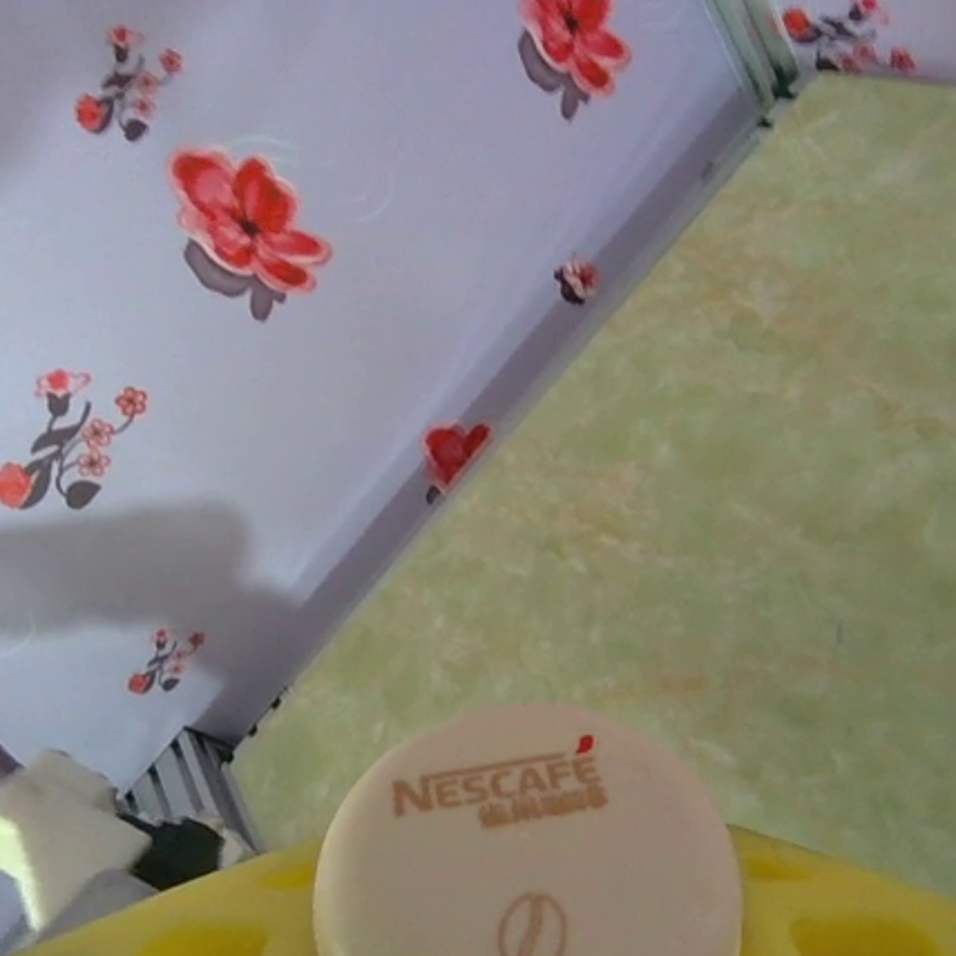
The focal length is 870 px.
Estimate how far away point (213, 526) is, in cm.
65.9
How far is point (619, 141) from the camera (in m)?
0.69
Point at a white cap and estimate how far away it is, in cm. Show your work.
Position in the image: (532, 881)
Edges: (316, 885), (740, 885)
Size in the image = 740 - 316 = 424 px
True size ~ 3.2 cm
Depth = focal length * true size / size in the image = 870 * 3.2 / 424 = 6.6 cm
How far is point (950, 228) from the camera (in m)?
0.52
